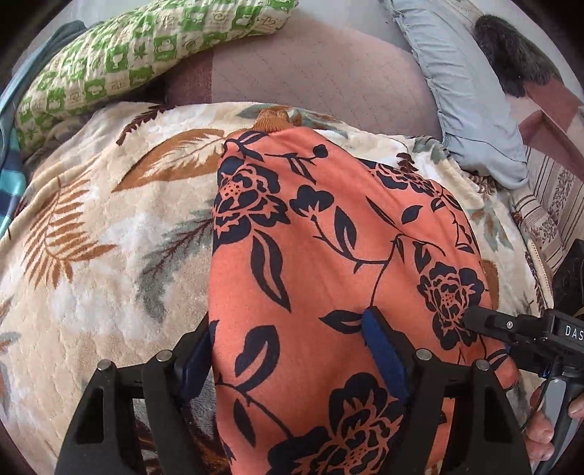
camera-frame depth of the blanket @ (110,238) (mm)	150
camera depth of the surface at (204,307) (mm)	142
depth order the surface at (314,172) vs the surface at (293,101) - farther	surface at (293,101)
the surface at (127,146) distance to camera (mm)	209
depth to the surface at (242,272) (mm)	99
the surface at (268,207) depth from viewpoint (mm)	121
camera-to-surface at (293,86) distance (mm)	301
